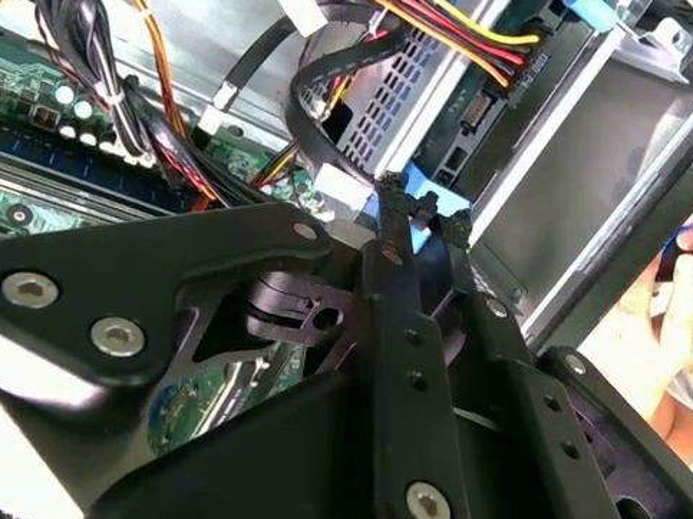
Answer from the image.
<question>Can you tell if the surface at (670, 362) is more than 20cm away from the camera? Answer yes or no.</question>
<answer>yes</answer>
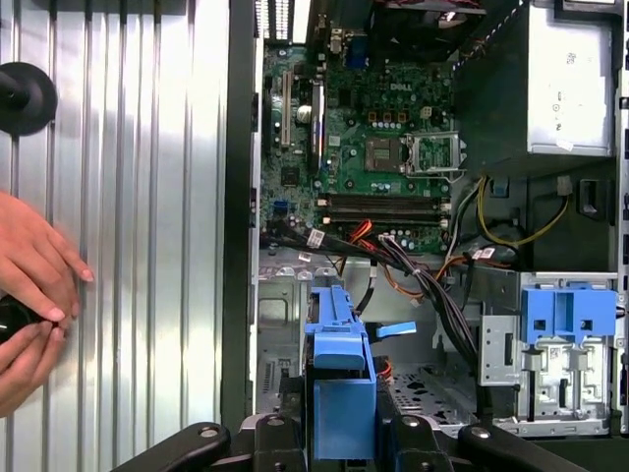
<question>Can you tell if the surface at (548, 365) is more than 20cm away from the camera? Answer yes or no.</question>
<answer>yes</answer>
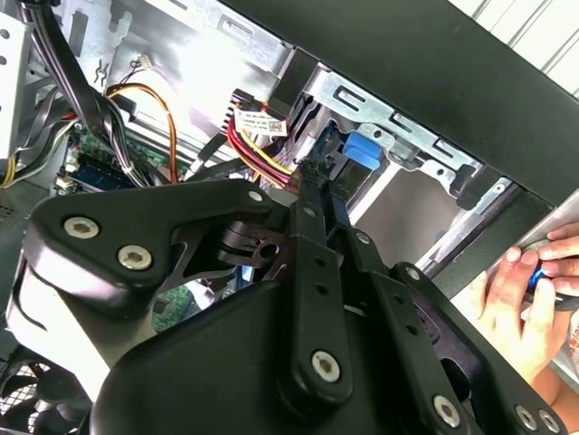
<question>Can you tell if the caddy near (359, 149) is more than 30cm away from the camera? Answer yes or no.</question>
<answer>no</answer>
